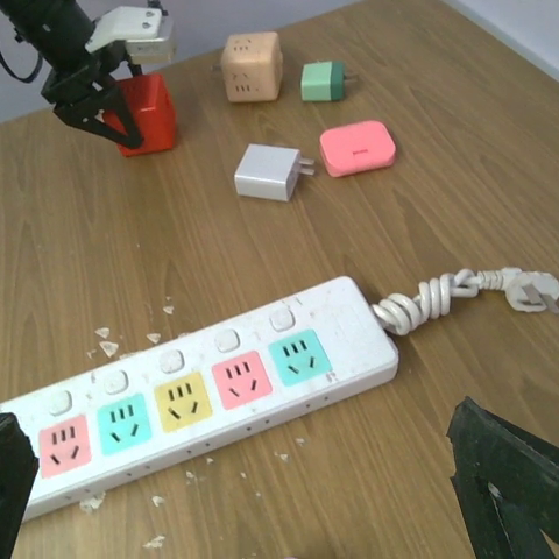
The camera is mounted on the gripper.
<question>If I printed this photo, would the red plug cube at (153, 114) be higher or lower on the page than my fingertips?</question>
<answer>In the photo, the red plug cube at (153, 114) appears higher than the fingertips.</answer>
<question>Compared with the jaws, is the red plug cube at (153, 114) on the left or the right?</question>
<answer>Left, judging by the image.</answer>
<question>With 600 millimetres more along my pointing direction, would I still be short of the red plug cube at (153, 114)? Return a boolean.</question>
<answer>False</answer>
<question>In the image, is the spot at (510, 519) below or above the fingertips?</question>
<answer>In the image, the spot at (510, 519) is below the fingertips.</answer>
